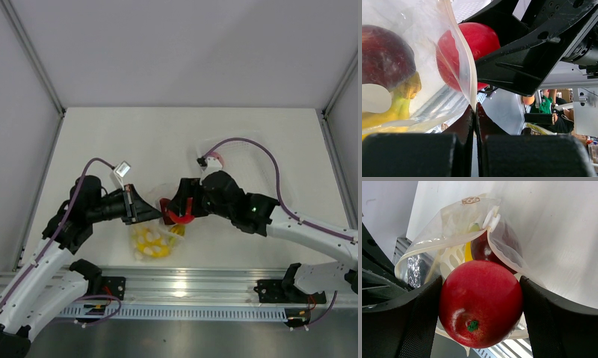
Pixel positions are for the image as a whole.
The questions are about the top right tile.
how far away is the spot at (514, 85) from the camera in this shot
Give it in millimetres. A rough figure will do. Answer in JSON.

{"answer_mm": 162}

which one is more distant the spot at (553, 127) or the spot at (481, 38)
Answer in JSON.

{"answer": "spot at (553, 127)"}

What's the camera's distance to the spot at (578, 81), in millimetres? A rough figure will do. Answer in JSON.

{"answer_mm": 776}

How far from the camera would you say the spot at (549, 62) is, in millimetres? A rough figure will do. Answer in JSON.

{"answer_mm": 145}

Distance from camera to the spot at (522, 102): does it exceed 1900 mm? Answer in JSON.

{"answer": false}

distance from the spot at (561, 0) to the spot at (553, 127), in millimetres? A rough figure will do. Answer in JSON.

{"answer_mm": 1729}

What's the depth to the spot at (561, 0), in millimetres? A rough figure will do. Answer in JSON.

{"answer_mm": 148}

So how far is the spot at (549, 62) from the spot at (514, 85), in millimetres? A rough figure will do. Answer in JSON.

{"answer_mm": 39}

